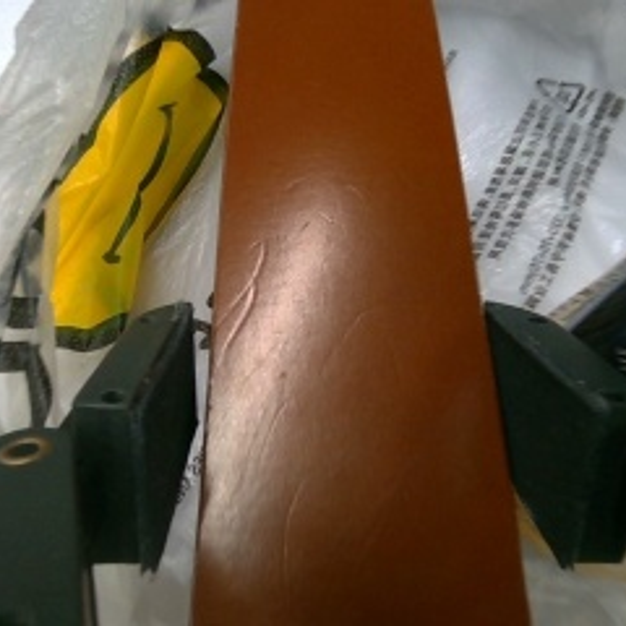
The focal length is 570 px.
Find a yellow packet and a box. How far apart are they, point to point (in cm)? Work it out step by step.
Yellow packet: at (123, 196), depth: about 15.5 cm
Box: at (353, 262), depth: about 9.0 cm
Offset across the image: about 6.0 cm
Depth offset = 15.5 - 9.0 = 6.5 cm
Total distance = sqrt(offset across the image^2 + depth offset^2) = sqrt(6.0^2 + 6.5^2) = 8.8 cm
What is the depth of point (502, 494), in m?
0.076
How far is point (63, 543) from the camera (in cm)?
5.2
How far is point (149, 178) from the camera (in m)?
0.162
